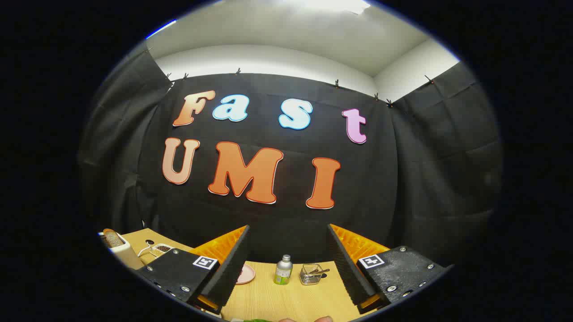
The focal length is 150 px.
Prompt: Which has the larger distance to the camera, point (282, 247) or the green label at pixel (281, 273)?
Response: point (282, 247)

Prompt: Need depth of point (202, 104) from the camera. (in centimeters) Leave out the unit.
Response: 77.8

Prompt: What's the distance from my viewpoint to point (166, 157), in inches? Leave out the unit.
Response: 26.9

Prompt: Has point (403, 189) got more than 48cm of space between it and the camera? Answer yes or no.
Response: yes

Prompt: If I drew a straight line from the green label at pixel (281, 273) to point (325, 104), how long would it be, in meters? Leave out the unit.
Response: 1.021

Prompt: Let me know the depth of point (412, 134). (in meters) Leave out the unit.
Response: 0.694

